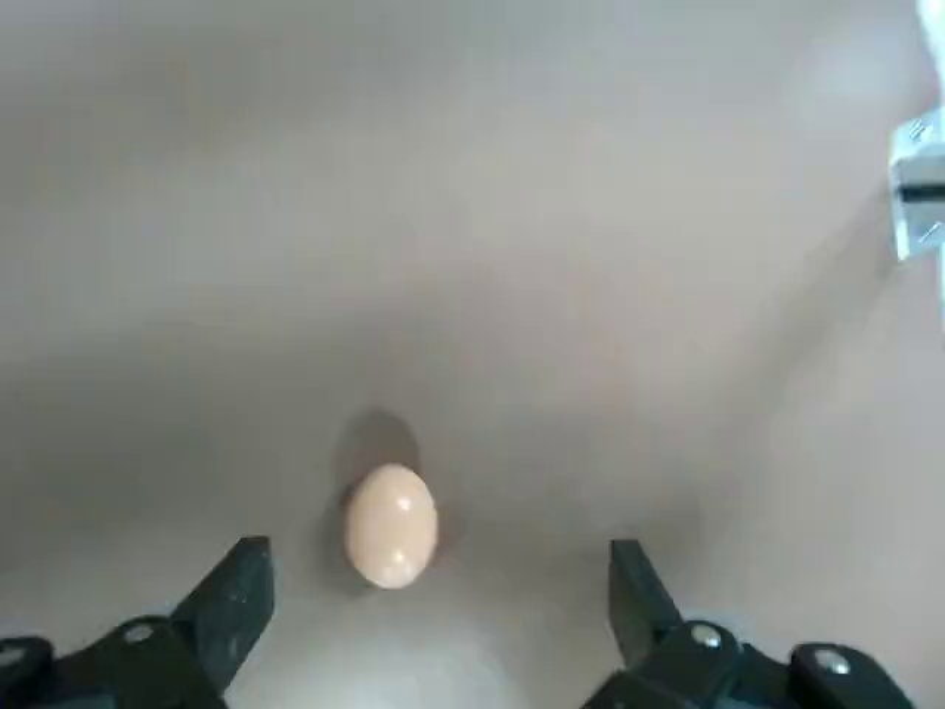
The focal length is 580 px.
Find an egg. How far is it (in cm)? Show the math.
Location: (392, 532)
Edges: (391, 464), (391, 588)
Span in the image = 588 - 464 = 124 px
True span: about 5.5 cm
Depth = focal length * true span / span in the image = 580 * 5.5 / 124 = 25.7 cm
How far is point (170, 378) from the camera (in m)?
0.24
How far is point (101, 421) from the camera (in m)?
0.23
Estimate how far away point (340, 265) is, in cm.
25.3
